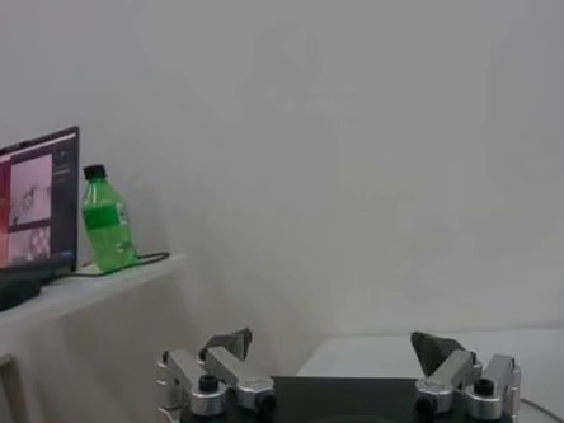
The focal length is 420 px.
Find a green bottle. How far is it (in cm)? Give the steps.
Position in the image: (107, 221)
Endpoints: (84, 224), (125, 211)
Size in the image = sqrt((125 - 84)**2 + (224 - 211)**2) = 43 px
True size ~ 6.5 cm
Depth = focal length * true size / size in the image = 420 * 6.5 / 43 = 63.5 cm
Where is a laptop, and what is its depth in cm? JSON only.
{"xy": [19, 216], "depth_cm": 78.1}
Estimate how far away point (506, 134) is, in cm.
61.0
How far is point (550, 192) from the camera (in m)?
0.602
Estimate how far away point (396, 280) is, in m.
0.709
